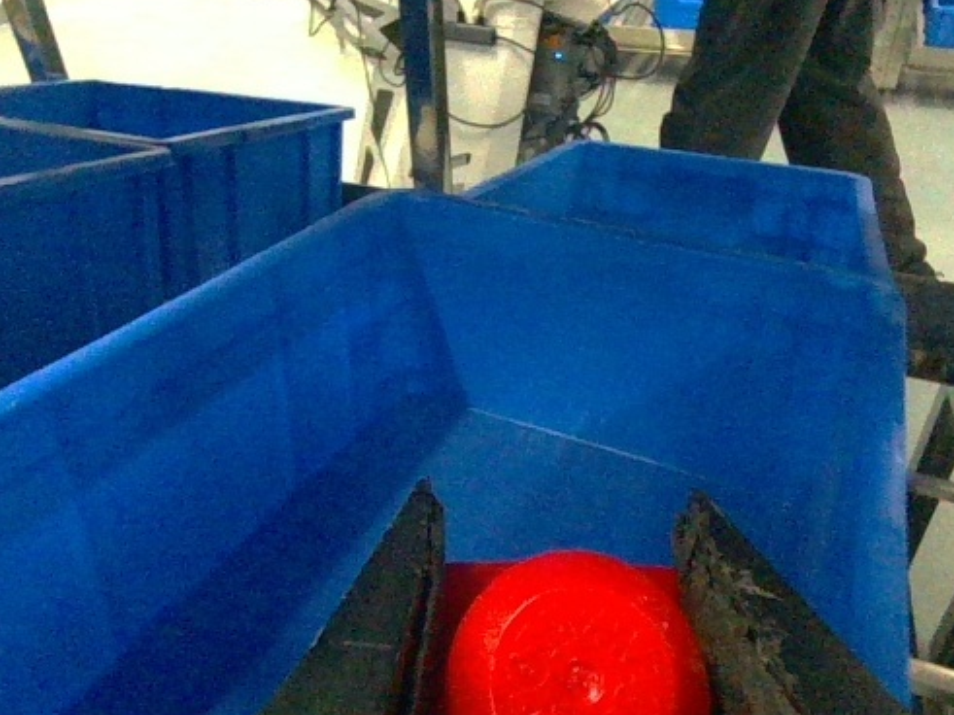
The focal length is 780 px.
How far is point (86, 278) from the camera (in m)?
0.665
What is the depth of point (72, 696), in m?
0.357
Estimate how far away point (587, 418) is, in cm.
55.0
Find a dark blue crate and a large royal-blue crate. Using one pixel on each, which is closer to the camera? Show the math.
Dark blue crate: at (752, 218), depth ≈ 87.3 cm
Large royal-blue crate: at (100, 558), depth ≈ 35.3 cm
Compare the depths: 35.3 < 87.3
Closer to the camera: large royal-blue crate
